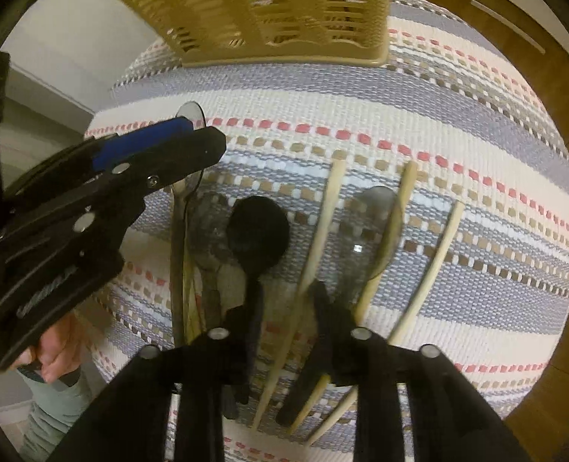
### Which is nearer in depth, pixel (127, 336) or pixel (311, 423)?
pixel (311, 423)

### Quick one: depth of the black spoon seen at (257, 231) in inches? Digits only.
4.9

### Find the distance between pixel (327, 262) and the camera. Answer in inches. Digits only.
4.7

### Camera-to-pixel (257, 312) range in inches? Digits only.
3.8

